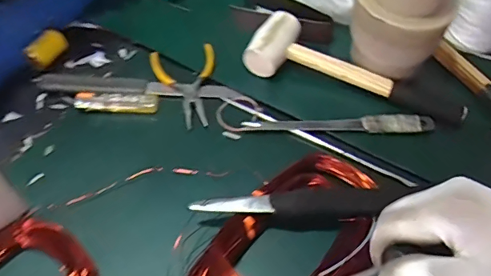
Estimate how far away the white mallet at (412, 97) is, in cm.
53.8
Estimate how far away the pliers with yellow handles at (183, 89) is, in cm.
52.6
